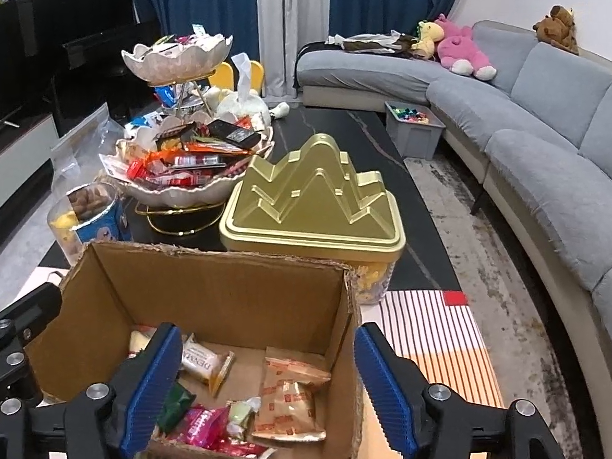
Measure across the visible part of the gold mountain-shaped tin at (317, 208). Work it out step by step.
Physical size ≈ 19.2 cm
Edge pixels: (243, 178), (405, 243)
Apparent size = √((405 - 243)² + (243 - 178)²) = 175 px
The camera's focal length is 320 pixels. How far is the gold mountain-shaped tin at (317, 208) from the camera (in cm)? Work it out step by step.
Depth = focal length × physical size / apparent size = 320 × 19.2 / 175 = 35.1 cm
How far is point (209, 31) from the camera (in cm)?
205.9
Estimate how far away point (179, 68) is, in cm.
44.0
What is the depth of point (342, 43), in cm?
168.9
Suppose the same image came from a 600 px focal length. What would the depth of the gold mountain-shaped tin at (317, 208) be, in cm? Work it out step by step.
Depth = focal length × physical size / apparent size = 600 × 19.2 / 175 = 65.8 cm
